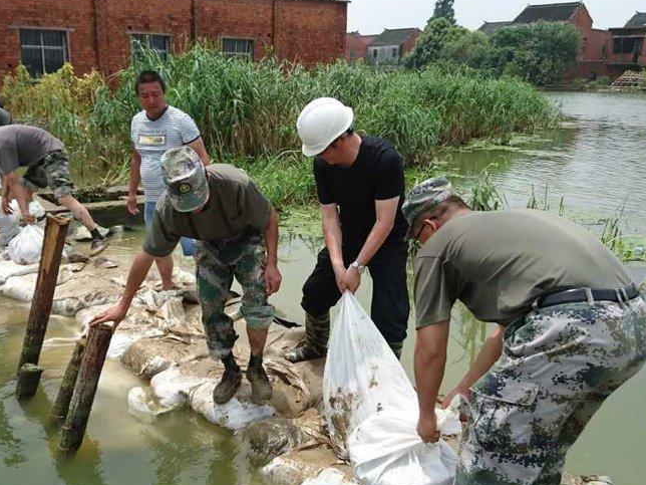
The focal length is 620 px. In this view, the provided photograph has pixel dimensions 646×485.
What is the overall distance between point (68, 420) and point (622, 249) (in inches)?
210

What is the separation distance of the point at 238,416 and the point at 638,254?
462cm

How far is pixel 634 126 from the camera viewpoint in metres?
19.0

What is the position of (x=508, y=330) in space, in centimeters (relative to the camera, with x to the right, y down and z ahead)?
(53, 26, 187)

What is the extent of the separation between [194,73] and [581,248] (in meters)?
6.89

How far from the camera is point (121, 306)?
2593mm

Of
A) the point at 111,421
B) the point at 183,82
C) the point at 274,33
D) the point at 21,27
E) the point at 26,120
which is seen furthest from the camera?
the point at 274,33

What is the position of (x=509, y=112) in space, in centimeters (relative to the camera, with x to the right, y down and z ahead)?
(454, -319, 1594)

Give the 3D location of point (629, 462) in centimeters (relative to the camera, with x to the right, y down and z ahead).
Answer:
(142, 103, 304)

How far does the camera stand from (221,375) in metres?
3.41

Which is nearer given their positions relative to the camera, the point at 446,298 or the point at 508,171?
the point at 446,298

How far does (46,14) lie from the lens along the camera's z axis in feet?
48.4

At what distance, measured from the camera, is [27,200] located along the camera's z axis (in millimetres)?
5280

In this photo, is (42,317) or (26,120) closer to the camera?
(42,317)

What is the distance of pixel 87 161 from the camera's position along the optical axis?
26.6ft

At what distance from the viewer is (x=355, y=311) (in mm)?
2625

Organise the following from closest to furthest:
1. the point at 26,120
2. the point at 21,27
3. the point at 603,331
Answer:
the point at 603,331, the point at 26,120, the point at 21,27

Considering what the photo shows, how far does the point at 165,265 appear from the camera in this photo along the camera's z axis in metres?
4.45

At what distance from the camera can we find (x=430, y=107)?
12754 mm

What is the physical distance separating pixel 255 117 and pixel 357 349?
611 cm

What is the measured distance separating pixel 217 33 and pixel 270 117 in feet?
37.5

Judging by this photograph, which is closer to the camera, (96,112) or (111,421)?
(111,421)

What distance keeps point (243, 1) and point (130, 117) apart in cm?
1261
